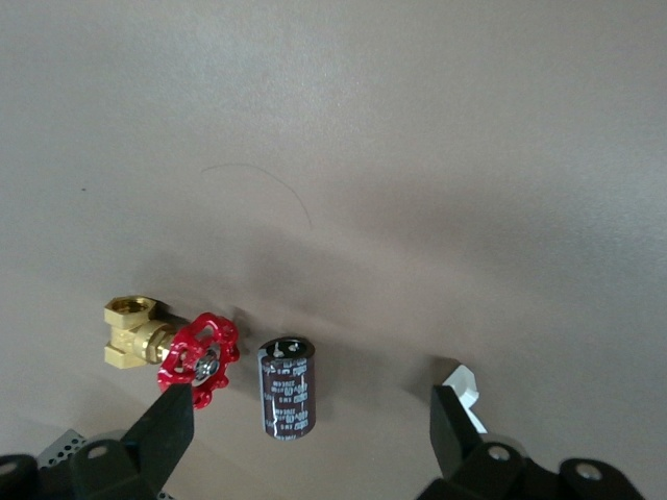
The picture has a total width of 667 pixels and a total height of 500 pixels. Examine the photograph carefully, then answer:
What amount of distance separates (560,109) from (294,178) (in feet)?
0.415

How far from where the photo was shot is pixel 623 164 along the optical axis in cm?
18.0

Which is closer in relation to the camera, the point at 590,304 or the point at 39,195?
the point at 590,304

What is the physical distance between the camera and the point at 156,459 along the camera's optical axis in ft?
0.400

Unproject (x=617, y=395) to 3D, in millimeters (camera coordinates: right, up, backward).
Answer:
(145, -73, -207)

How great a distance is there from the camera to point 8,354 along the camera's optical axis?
0.263m

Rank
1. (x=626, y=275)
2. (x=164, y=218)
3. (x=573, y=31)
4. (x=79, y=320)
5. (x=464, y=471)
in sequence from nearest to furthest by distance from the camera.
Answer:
(x=464, y=471) < (x=573, y=31) < (x=626, y=275) < (x=164, y=218) < (x=79, y=320)

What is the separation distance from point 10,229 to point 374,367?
0.751ft

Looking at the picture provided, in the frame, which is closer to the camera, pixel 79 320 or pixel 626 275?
pixel 626 275

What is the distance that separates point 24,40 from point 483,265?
0.262 m

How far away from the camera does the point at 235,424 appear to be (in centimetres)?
24.9

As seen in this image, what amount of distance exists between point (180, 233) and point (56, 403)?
157 millimetres

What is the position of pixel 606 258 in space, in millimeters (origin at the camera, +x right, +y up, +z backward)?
(129, -2, -191)

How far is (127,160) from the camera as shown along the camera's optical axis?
0.709ft

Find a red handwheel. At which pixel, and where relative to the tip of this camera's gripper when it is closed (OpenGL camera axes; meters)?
(172,349), offset (-0.067, 0.017, -0.025)

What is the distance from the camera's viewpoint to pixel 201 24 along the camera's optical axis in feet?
0.633

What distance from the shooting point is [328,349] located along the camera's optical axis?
0.741 feet

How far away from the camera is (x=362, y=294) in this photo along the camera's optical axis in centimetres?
21.5
